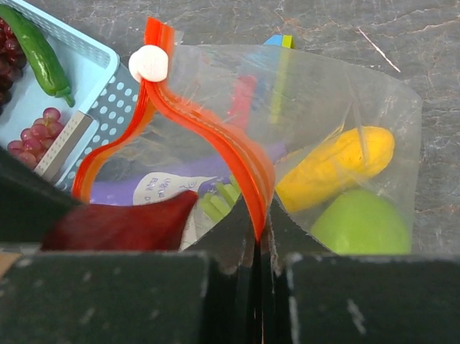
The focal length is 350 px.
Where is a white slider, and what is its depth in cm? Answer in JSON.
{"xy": [148, 63], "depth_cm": 14.7}
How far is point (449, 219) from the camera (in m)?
0.309
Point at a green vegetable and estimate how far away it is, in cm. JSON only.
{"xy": [40, 54], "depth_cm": 40.9}
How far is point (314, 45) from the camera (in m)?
0.384
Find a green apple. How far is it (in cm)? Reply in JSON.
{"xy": [359, 228], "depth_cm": 25.7}
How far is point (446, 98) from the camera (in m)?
0.338
